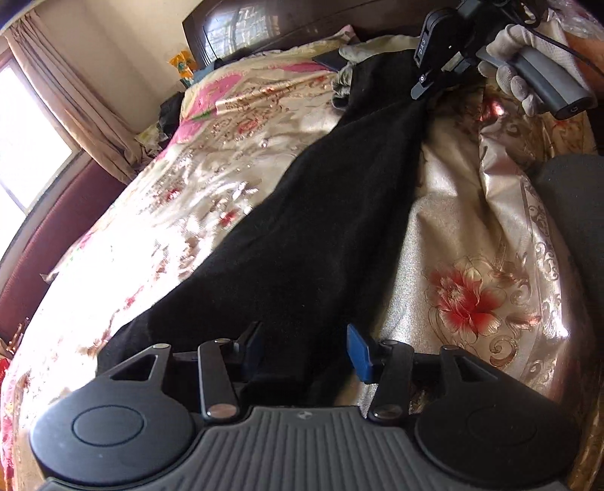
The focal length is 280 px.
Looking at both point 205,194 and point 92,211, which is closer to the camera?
point 205,194

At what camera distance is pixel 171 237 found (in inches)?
16.65

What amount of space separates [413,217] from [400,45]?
0.382 meters

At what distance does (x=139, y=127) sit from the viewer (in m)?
1.758

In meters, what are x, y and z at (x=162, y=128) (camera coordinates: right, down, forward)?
(-0.792, -0.756, 1.305)

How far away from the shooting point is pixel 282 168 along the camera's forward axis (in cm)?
36.7

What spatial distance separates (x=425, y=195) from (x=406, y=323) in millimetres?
112

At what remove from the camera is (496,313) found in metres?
0.125

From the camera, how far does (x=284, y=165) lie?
372mm

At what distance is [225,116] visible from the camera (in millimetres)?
743

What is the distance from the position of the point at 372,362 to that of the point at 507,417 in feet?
0.173

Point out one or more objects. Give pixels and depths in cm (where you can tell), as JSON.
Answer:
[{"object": "black pants", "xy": [302, 235]}, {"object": "floral bed", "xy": [472, 264], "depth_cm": 15.3}]

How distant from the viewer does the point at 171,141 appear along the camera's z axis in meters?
1.040

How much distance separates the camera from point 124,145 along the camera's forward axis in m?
1.659

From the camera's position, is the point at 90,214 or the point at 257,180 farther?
the point at 90,214

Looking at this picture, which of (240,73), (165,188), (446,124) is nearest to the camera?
(446,124)

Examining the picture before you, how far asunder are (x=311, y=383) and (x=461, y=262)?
0.115m

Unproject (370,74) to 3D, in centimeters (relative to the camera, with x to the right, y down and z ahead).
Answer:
(8.8, -25.0, 30.3)
